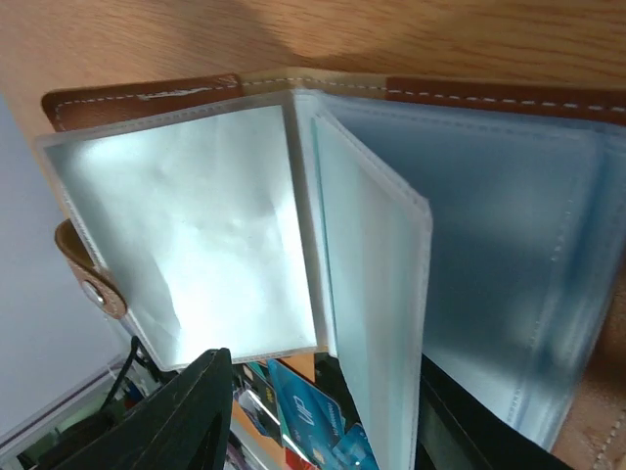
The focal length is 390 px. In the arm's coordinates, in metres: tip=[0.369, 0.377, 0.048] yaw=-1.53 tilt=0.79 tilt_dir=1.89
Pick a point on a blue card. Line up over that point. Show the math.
Blue card: at (311, 415)
Spot straight below the gripper: (351, 333)
Error right in the image ≈ -0.035 m
Error up in the image ≈ -0.119 m
Image right, in the arm's axes = (cos(yaw), sin(yaw)) = (cos(-1.53), sin(-1.53)) = (0.041, -0.999)
Image up, in the arm's axes = (-sin(yaw), cos(yaw)) = (0.999, 0.041)
Move = error right × image right + error up × image up = -0.035 × (0.041, -0.999) + (-0.119) × (0.999, 0.041) = (-0.120, 0.030) m
Goal = tip + move = (0.369, 0.377) + (-0.120, 0.030) = (0.249, 0.407) m
Length of the move = √((-0.120)² + 0.030²) = 0.124 m
Lined up before moving (within 0.02 m)? 0.124 ≥ 0.02, so no
